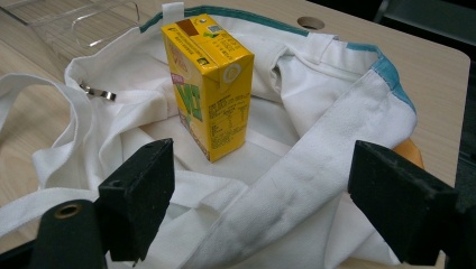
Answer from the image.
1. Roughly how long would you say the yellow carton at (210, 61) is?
Estimated 4.7in.
